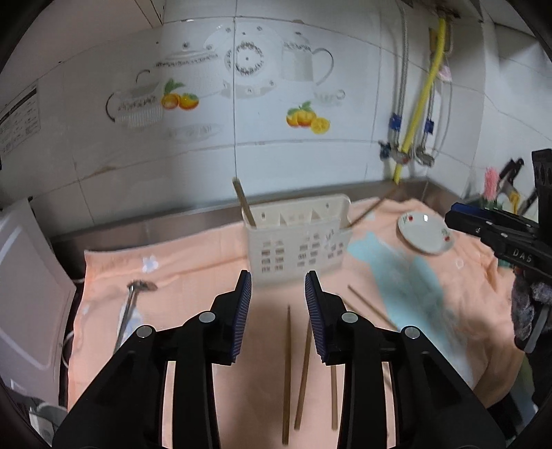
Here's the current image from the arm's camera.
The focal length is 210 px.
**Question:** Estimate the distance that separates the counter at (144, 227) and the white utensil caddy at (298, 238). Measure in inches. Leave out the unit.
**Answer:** 11

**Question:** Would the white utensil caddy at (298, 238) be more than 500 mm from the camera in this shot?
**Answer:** no

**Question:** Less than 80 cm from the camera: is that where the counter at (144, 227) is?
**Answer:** yes

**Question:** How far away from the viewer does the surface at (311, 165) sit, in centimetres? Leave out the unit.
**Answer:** 45

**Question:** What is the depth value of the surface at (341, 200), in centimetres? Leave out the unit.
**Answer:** 39

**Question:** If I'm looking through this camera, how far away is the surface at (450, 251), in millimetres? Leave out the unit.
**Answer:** 436

